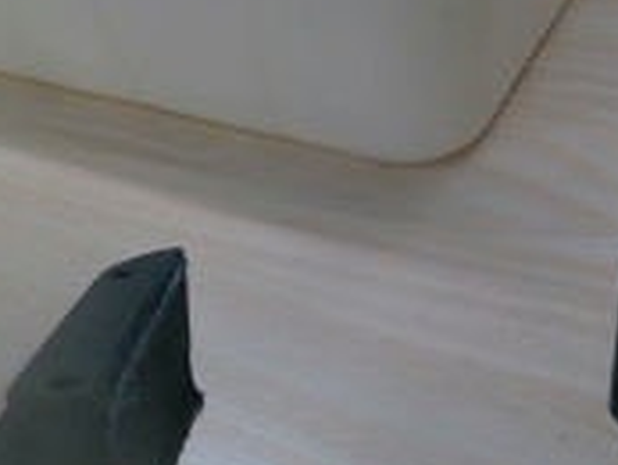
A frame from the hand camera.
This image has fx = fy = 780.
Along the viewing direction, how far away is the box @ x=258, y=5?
~0.200 metres
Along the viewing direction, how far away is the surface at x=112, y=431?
~0.071 metres
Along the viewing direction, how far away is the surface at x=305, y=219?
~0.215 metres
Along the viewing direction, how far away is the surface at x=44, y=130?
~0.271 metres
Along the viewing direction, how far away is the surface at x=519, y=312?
~0.180 metres
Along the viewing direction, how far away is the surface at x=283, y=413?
~0.172 metres
